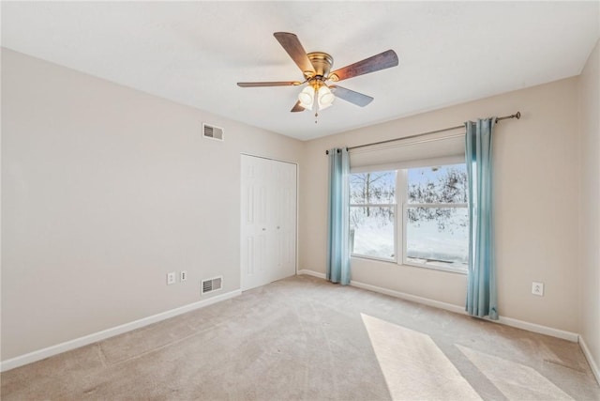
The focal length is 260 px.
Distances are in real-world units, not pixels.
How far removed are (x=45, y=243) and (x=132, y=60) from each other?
67.3 inches

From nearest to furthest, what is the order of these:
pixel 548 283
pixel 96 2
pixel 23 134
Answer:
pixel 96 2, pixel 23 134, pixel 548 283

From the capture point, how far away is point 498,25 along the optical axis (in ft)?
5.76

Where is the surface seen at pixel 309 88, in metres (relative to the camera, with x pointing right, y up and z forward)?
(0.08, 0.89, 2.06)

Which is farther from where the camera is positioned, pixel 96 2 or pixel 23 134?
pixel 23 134

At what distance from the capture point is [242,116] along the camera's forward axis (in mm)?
3529

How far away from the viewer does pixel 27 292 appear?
6.88 feet

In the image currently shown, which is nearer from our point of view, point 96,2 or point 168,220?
point 96,2

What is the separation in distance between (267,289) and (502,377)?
277 centimetres

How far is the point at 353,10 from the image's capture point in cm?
162

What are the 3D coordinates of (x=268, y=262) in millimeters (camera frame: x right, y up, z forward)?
(-508, -1002, 4191)

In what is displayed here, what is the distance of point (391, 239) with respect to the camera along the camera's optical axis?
12.2 feet

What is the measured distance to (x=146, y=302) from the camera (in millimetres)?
2773

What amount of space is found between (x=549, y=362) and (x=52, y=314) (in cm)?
413

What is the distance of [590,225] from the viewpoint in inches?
84.0

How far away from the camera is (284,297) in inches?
139

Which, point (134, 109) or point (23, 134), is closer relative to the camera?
point (23, 134)

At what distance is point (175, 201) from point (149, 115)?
3.21ft

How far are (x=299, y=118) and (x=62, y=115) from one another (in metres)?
2.50

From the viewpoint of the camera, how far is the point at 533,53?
6.80 feet

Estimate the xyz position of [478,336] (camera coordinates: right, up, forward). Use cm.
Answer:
(173, -131, 250)

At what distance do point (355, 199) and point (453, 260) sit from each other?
157cm

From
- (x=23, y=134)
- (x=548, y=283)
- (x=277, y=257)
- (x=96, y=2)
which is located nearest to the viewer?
(x=96, y=2)
